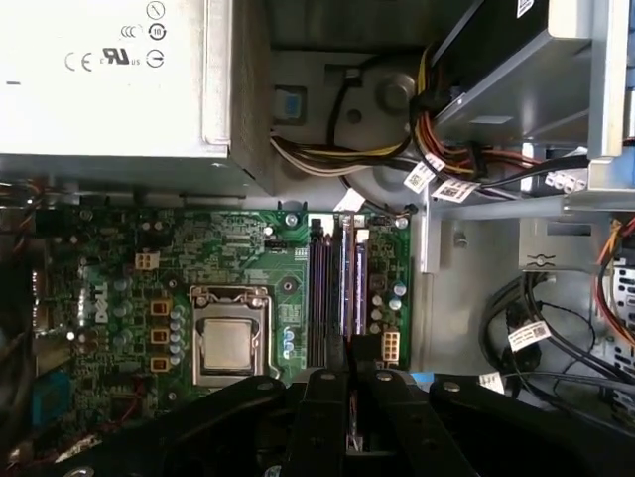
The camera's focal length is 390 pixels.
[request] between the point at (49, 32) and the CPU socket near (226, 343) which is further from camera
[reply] the CPU socket near (226, 343)
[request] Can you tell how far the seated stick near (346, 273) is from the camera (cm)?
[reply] approx. 24 centimeters
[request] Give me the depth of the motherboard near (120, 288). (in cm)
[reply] approx. 25 centimeters
